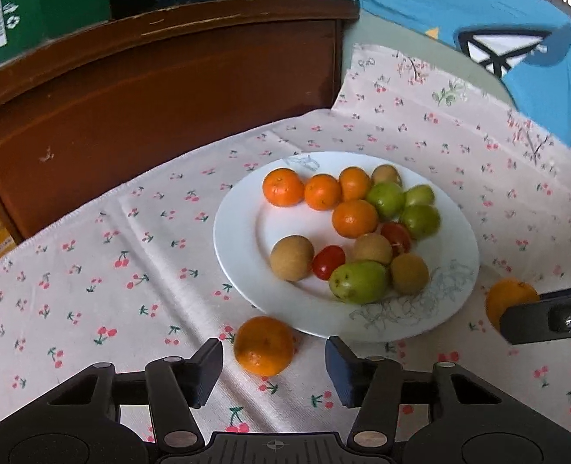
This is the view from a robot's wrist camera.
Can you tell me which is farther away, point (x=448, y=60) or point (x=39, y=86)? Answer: Point (x=448, y=60), by depth.
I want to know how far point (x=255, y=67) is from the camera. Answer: 33.1 cm or so.
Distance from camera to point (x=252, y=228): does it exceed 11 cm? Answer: yes
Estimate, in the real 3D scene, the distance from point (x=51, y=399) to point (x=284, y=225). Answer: Around 20.2 cm.
